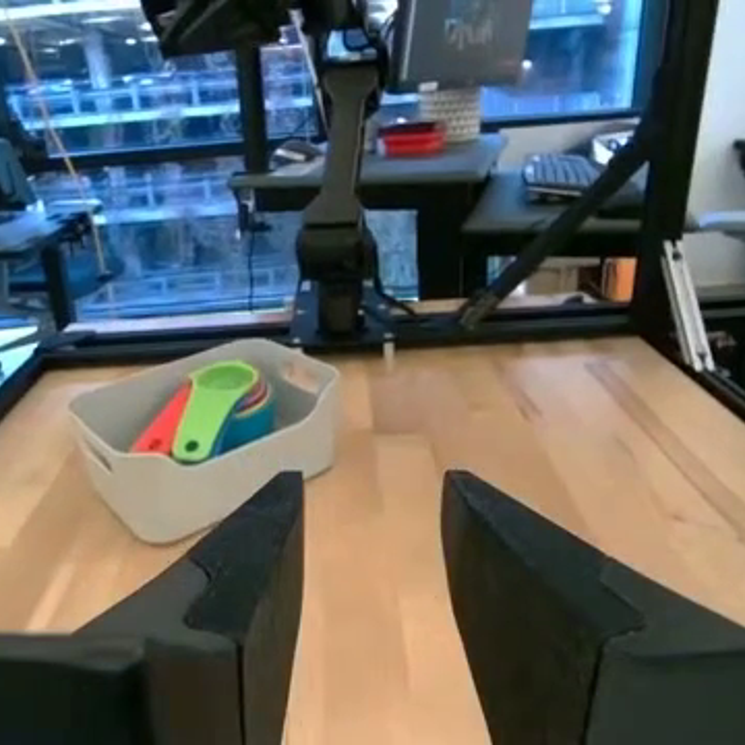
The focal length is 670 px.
what's the in-plane offset to the pale grey basket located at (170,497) from the tool tip's line
Reply in plain English.
I'd say 109 mm left and 184 mm down.
Teleop check — nudging the hand 600 mm forward, would it still be short of the pale grey basket?
No
